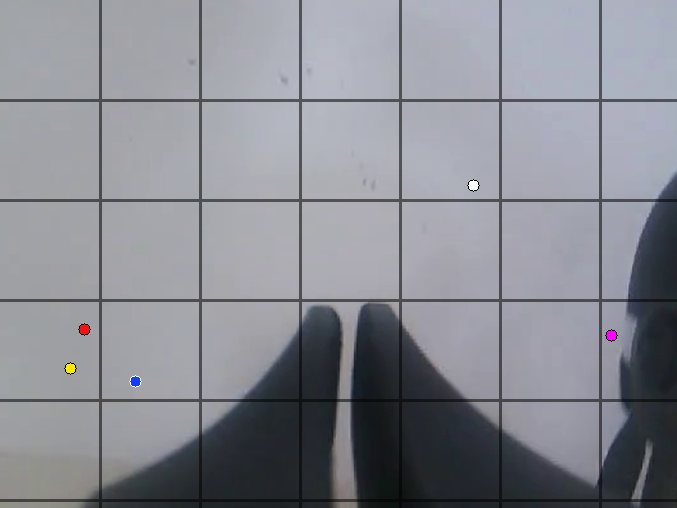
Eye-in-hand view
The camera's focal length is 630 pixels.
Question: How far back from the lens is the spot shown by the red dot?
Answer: 644 mm

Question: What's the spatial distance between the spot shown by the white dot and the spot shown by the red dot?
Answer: 417 mm

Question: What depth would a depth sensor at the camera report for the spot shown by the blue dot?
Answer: 652 mm

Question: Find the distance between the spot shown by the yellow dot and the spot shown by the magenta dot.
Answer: 554 mm

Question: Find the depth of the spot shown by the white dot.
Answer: 649 mm

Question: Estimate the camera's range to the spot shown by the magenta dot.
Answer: 672 mm

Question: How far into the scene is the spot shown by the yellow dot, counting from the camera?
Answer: 647 mm

